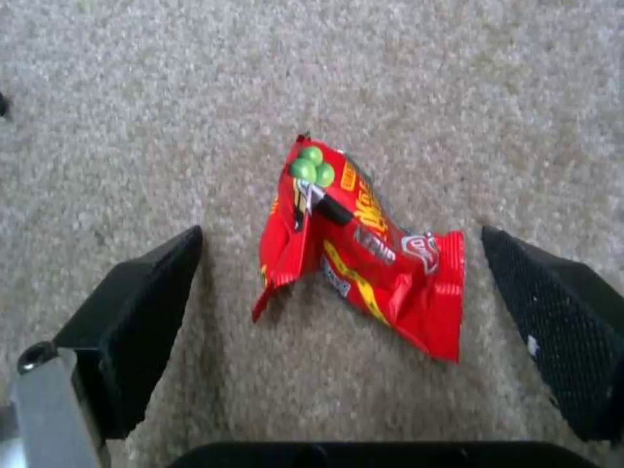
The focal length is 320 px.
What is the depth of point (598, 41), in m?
0.15
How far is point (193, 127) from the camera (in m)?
0.14
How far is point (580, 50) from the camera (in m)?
0.15
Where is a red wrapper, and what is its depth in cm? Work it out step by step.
Pixel: (327, 223)
Edge pixels: (266, 226), (463, 265)
Size in the image = sqrt((463 - 266)**2 + (265 - 226)**2) = 201 px
Real size ~ 7.0 cm
Depth = focal length * real size / size in the image = 320 * 7.0 / 201 = 11.1 cm
